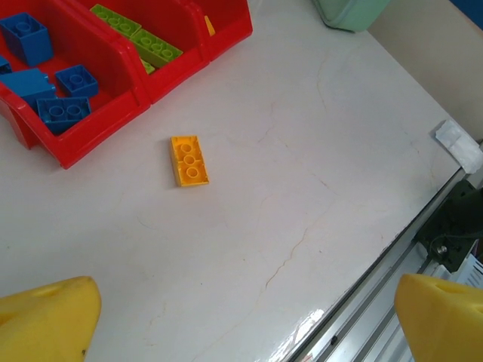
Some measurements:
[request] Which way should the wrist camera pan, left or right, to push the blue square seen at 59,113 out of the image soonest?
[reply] Right.
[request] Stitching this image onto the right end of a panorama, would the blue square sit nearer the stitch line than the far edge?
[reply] Yes.
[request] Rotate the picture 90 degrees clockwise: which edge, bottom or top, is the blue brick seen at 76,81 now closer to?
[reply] Top.
